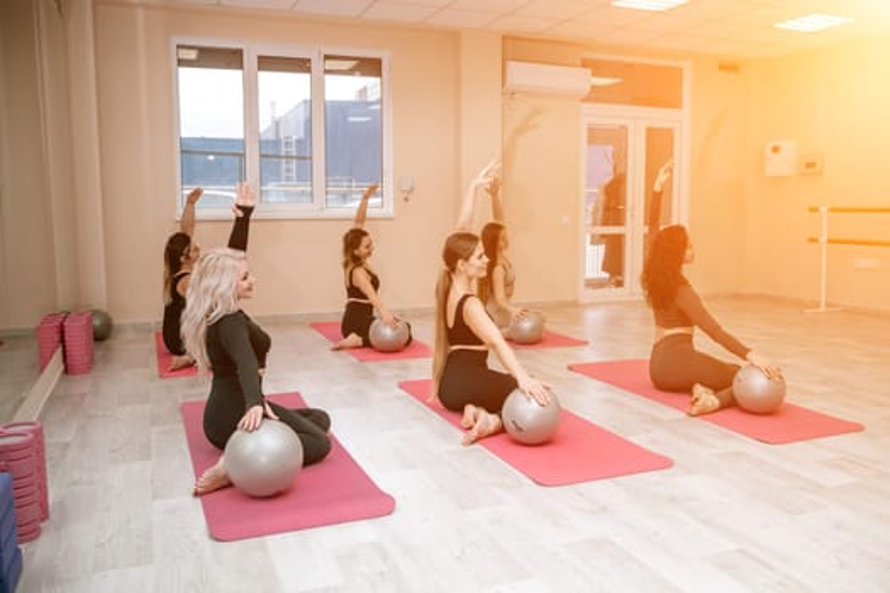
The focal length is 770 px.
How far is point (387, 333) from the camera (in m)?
5.680
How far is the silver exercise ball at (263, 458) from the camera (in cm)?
270.3
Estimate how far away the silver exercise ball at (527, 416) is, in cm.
338.7
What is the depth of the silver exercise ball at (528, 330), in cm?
600.6
